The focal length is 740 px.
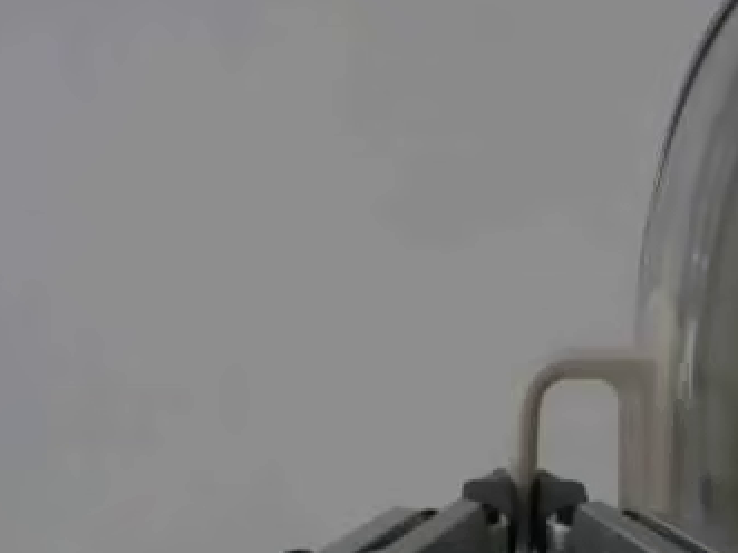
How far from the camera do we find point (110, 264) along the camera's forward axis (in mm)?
539

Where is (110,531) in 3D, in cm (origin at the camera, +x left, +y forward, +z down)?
(17.3, 51.9, 17.4)

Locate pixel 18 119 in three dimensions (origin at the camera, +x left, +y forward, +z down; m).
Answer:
(0.241, 0.558, -0.109)

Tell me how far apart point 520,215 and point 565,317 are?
0.259 feet

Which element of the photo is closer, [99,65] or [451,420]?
[451,420]

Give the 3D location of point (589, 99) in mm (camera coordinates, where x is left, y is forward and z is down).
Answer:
(-160, 518, -128)

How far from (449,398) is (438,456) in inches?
1.60

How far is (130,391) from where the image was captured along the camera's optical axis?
528mm

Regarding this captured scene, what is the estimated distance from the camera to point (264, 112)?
53.7 centimetres

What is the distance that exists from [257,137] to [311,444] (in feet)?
0.712

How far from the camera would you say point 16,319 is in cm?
54.4

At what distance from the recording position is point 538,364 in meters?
0.501

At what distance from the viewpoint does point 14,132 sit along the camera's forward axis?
0.558 metres

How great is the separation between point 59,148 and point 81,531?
0.868 ft

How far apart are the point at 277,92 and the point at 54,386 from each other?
25.4cm

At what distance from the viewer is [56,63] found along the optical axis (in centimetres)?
55.9

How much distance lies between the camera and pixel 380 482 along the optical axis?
50.2cm

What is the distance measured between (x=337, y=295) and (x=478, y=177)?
0.129 metres

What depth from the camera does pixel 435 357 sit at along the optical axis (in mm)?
507

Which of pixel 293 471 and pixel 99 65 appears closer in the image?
pixel 293 471
